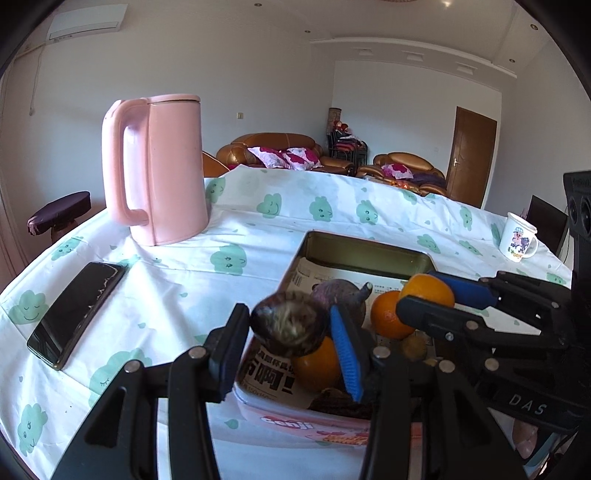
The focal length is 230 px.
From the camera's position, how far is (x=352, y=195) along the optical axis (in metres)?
0.431

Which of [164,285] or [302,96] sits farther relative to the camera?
[302,96]

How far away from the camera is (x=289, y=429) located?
100mm

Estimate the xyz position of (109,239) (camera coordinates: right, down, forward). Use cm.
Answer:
(-28.5, -2.0, 27.4)

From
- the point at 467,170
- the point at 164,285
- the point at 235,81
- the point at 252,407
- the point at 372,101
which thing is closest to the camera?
the point at 252,407

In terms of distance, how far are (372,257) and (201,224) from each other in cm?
25.5

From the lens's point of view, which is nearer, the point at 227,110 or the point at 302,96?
the point at 227,110

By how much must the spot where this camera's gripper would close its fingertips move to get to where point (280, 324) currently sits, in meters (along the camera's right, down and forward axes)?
(-0.004, 0.000, -0.027)

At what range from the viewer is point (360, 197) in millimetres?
429

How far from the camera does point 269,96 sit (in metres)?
2.726

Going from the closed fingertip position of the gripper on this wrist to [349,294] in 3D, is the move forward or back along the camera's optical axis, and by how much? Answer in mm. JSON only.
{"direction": "forward", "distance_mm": 28}

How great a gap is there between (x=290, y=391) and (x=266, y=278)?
132 millimetres

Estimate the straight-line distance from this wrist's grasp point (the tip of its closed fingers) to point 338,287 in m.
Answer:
0.053

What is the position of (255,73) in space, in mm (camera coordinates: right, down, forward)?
(-466, -2443, 2341)

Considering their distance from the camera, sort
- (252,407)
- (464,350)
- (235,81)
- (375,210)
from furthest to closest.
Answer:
(235,81)
(375,210)
(252,407)
(464,350)

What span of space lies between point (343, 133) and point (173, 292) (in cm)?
442.6

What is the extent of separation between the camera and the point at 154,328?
164mm

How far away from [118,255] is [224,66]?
2.878 metres

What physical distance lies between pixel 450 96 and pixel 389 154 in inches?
73.63

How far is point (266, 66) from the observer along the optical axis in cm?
241.1

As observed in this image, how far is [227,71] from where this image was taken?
2.024m

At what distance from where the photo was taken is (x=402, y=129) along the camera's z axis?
3.434 metres

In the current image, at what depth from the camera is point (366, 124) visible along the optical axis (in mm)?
3805

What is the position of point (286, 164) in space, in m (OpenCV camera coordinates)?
(-0.033, -1.025, 2.477)

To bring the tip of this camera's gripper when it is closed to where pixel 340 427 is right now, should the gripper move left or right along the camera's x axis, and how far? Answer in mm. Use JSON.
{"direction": "right", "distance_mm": 25}

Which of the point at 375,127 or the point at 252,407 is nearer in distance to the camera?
the point at 252,407

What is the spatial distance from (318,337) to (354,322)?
0.021m
